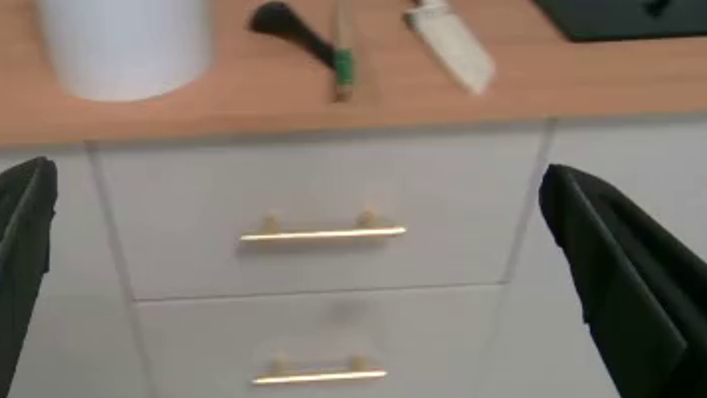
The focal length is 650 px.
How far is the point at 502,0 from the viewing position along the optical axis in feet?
2.206

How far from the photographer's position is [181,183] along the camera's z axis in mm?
533

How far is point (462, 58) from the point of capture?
0.555 meters

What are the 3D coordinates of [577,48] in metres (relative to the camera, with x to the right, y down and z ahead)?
(0.194, -0.133, 0.604)

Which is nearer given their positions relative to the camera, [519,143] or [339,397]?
[519,143]

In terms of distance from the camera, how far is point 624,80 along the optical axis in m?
0.569

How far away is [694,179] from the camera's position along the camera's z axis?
2.035ft

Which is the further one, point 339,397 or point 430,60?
point 339,397

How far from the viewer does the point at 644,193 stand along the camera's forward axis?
62.4 cm

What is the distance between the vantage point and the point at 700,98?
1.833 ft

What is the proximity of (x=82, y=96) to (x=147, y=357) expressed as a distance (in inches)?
12.63

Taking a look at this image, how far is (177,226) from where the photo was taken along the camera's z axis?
565 millimetres

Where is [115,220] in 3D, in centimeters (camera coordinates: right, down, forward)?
(-21.1, 2.0, 54.9)

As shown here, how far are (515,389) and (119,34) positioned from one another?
62.6 centimetres

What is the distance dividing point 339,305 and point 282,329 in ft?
0.222

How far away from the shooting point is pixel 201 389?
73.3 centimetres

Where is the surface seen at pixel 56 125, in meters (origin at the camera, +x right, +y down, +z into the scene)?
(-0.227, -0.056, 0.467)

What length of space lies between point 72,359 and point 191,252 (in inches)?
8.53

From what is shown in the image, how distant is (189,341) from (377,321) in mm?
202

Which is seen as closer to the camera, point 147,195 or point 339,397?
point 147,195

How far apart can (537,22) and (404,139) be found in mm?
199
